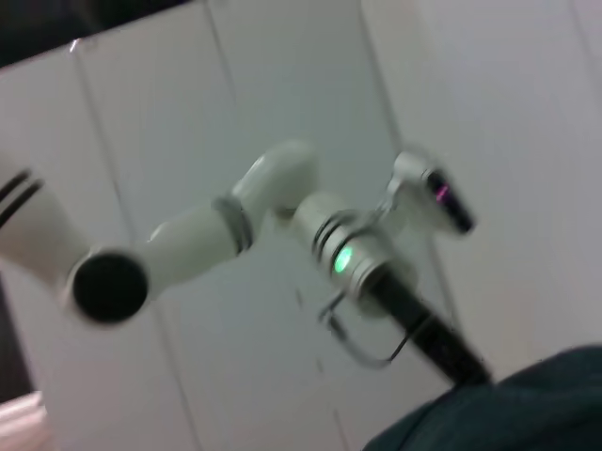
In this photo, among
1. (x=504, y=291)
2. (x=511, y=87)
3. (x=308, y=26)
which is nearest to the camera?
(x=511, y=87)

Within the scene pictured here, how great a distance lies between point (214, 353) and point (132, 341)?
20.9cm

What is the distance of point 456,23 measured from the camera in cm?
85.4

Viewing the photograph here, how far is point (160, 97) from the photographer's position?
136.5 cm

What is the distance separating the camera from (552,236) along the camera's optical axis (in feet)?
2.61

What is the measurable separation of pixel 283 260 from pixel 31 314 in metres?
0.64

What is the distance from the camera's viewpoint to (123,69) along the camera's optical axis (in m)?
1.36

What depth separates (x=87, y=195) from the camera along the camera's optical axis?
54.59 inches

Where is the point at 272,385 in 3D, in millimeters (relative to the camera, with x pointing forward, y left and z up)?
(1438, 88, -399)

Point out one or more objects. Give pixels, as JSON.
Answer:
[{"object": "bag", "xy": [507, 413]}]

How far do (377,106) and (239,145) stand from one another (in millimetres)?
340

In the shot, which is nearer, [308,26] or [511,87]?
[511,87]

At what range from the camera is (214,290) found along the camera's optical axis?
56.23 inches

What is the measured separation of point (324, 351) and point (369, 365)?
11.5cm

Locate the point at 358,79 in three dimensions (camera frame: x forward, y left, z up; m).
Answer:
(1.328, -0.120, 0.345)

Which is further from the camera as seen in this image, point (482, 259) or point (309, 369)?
point (309, 369)

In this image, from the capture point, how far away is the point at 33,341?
1.44 meters

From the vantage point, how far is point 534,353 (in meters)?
0.98
